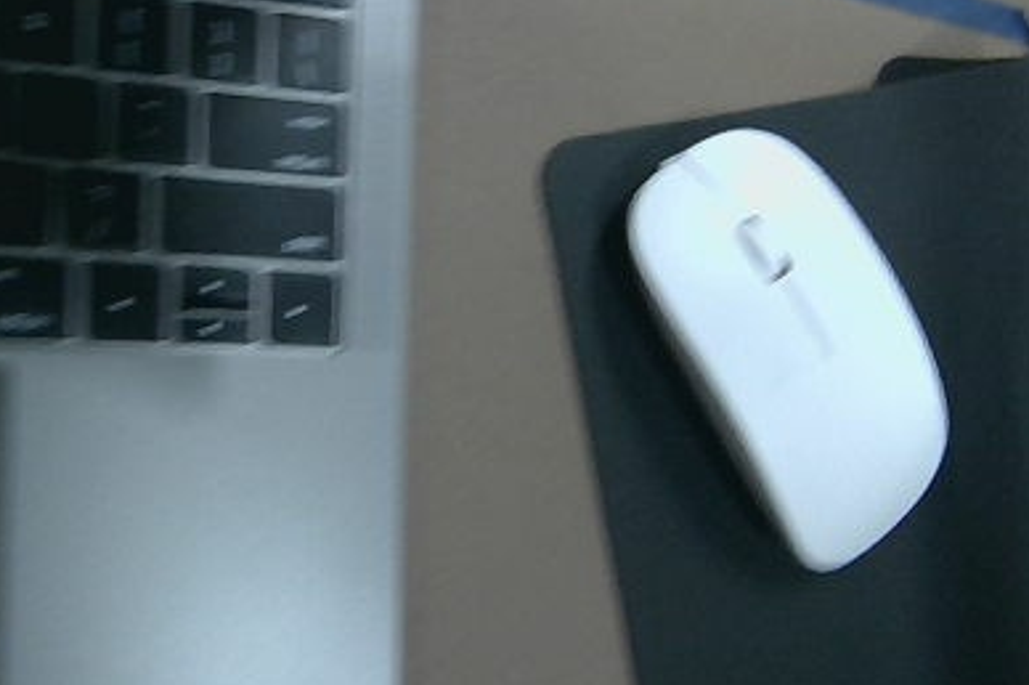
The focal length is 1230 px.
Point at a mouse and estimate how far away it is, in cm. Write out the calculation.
Location: (781, 306)
Endpoints: (695, 146), (898, 523)
Apparent size = √((898 - 695)² + (523 - 146)²) = 428 px
Physical size ≈ 10.8 cm
Depth = focal length × physical size / apparent size = 1230 × 10.8 / 428 = 31.0 cm
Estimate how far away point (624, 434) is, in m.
0.299
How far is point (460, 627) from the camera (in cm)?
28.3
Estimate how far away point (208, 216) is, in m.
0.259
